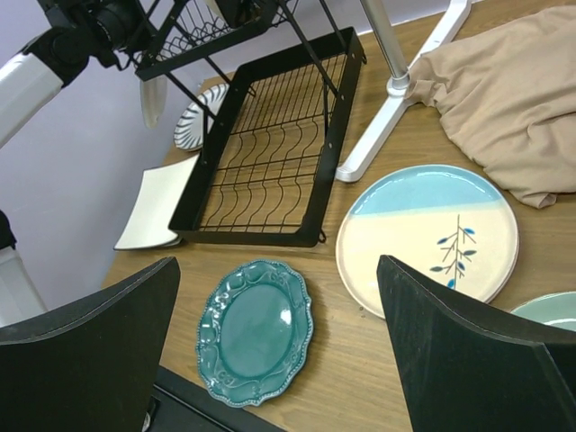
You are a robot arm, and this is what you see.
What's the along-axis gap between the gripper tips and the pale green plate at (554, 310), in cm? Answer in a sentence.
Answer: Only counting the approach direction, the pale green plate at (554, 310) is forward of the fingertip plane by 6.2 cm.
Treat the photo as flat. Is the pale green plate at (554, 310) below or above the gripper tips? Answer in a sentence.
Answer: In the photo, the pale green plate at (554, 310) is below the gripper tips.
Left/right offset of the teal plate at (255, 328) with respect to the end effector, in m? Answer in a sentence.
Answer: Seen from the wrist camera, the teal plate at (255, 328) is offset from the fingertips by 0.044 m left.
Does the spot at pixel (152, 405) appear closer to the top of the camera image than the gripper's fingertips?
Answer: Nope.
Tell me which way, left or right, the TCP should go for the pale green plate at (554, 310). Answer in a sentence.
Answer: Compared with the jaws, the pale green plate at (554, 310) is off to the right.
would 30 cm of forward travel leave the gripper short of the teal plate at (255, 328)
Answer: nope
